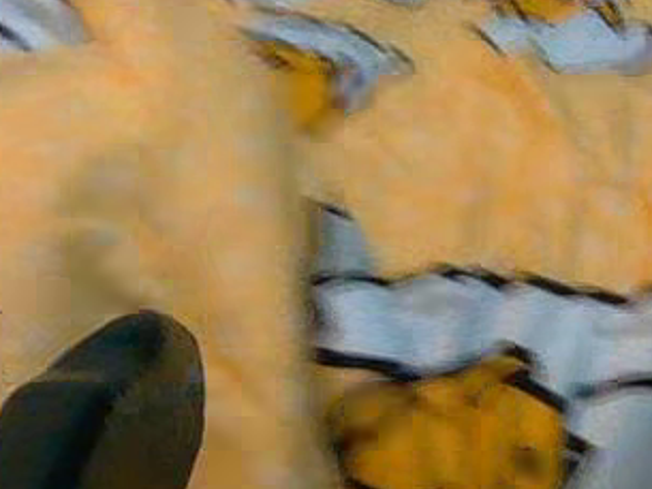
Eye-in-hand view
> Please compute the straight-line distance between the blanket at (475, 195) and the surface at (377, 304).
(a) 9.4 cm
(b) 16.2 cm
a
> Say the depth of the blanket at (475, 195).
(a) 15.5 cm
(b) 24.5 cm
(c) 9.8 cm
(d) 38.7 cm
d
> From the camera's point of view, which is nearer: the surface at (105, 481) or the surface at (182, 274)?
(a) the surface at (105, 481)
(b) the surface at (182, 274)
a
> Report the depth value at the surface at (561, 165).
(a) 18.9 cm
(b) 8.8 cm
(c) 40.8 cm
c
> Guess how far the surface at (300, 336) is from the lens.
(a) 88.4 cm
(b) 51.1 cm
(c) 29.5 cm
c
